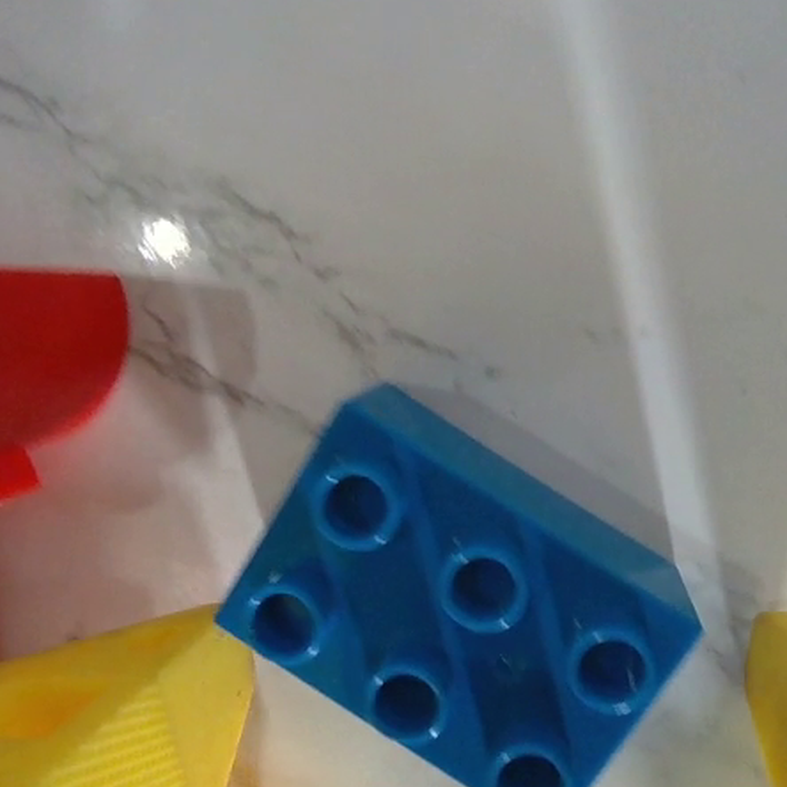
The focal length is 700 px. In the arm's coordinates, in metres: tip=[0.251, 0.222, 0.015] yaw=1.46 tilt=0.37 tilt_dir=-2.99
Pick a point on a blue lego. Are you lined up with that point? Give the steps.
Blue lego: pixel (502, 631)
Spot straight below the gripper: (500, 645)
Error right in the picture ≈ 0.001 m
Error up in the picture ≈ 0.009 m
Picture right, in the arm's axes = (cos(yaw), sin(yaw)) = (cos(1.46), sin(1.46)) = (0.111, 0.994)
Picture up, in the arm's axes = (-sin(yaw), cos(yaw)) = (-0.994, 0.111)
Move = error right * picture right + error up * picture up = 0.001 * (0.111, 0.994) + 0.009 * (-0.994, 0.111) = (-0.009, 0.002) m
Target = tip + move = (0.251, 0.222) + (-0.009, 0.002) = (0.242, 0.224) m
Length of the move = sqrt((-0.009)^2 + 0.002^2) = 0.009 m
Lined up (within 0.02 m)? 0.009 < 0.02, so yes
